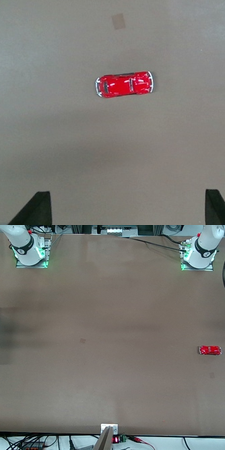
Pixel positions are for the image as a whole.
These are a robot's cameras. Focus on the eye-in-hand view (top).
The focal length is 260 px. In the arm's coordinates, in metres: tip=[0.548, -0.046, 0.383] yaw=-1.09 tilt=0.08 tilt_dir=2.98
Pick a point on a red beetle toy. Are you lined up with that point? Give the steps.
Red beetle toy: at (123, 85)
Spot straight below the gripper: (150, 98)
Offset right in the picture ≈ -0.052 m
Offset up in the picture ≈ 0.030 m
Picture right, in the arm's axes = (cos(yaw), sin(yaw)) = (cos(-1.09), sin(-1.09)) = (0.462, -0.887)
Picture up, in the arm's axes = (-sin(yaw), cos(yaw)) = (0.887, 0.462)
Move = offset right × picture right + offset up × picture up = -0.052 × (0.462, -0.887) + 0.030 × (0.887, 0.462) = (0.003, 0.060) m
Target = tip + move = (0.548, -0.046) + (0.003, 0.060) = (0.551, 0.014) m
Length of the move = √(0.003² + 0.060²) = 0.060 m
Lined up (within 0.02 m)? 0.060 ≥ 0.02, so no
